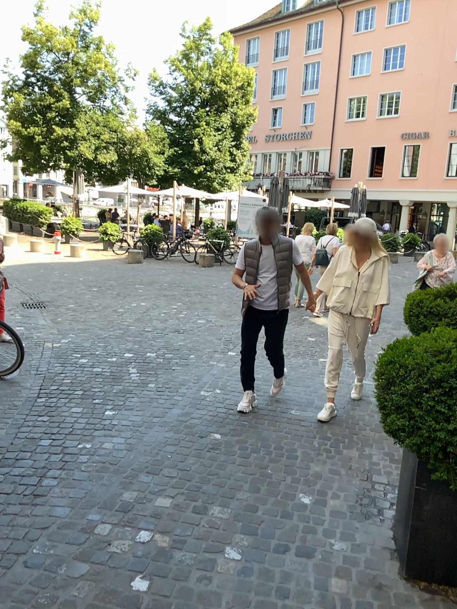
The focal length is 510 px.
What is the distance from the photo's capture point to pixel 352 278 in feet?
14.0

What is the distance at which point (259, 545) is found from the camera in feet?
8.35

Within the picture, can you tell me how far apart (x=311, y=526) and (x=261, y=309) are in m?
1.92

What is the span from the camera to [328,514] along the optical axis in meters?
2.85

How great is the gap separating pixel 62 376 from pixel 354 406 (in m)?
2.81

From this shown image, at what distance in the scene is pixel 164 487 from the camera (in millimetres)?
3045

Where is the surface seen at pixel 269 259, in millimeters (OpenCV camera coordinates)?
(327, -359, 4199)

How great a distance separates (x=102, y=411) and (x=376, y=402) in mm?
2486

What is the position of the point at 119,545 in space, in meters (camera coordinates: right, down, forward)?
(-0.54, 1.19, 2.49)

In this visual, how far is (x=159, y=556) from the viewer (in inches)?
95.0

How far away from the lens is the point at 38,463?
3.28m

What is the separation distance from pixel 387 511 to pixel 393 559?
0.47 meters

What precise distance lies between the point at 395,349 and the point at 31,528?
205 cm

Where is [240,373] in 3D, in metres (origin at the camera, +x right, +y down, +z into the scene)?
(0.10, 0.62, 4.44)

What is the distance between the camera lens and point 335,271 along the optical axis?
432cm

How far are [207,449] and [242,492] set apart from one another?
621mm

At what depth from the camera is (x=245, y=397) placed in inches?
169

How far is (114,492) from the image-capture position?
2963 mm
